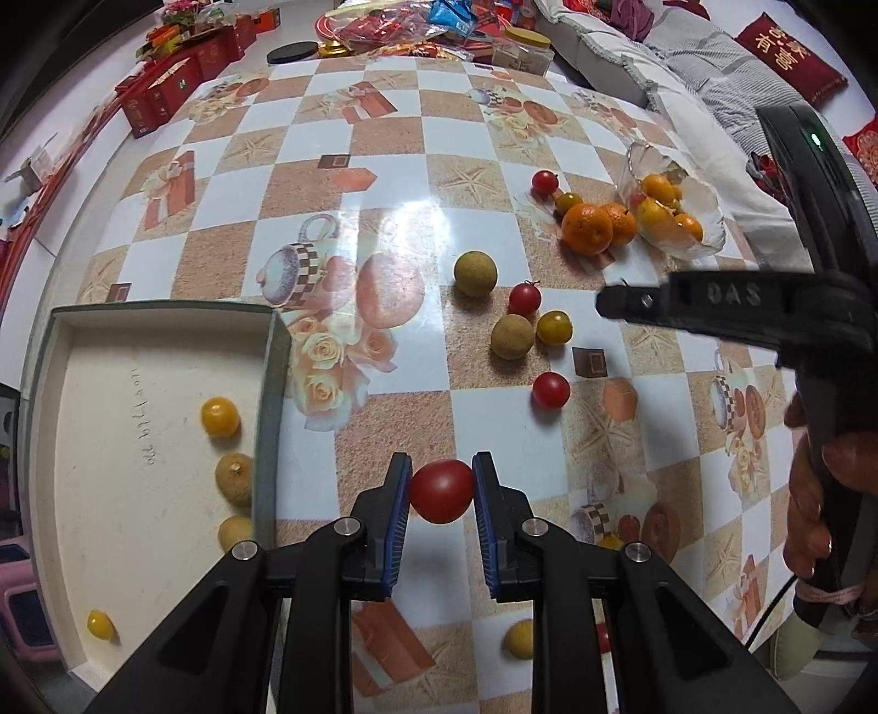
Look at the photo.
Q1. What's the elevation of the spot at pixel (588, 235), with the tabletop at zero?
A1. Its height is 2.5 cm.

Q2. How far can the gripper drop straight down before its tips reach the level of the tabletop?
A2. I'd estimate 4.5 cm.

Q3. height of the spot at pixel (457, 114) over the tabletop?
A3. It's 0.0 cm up.

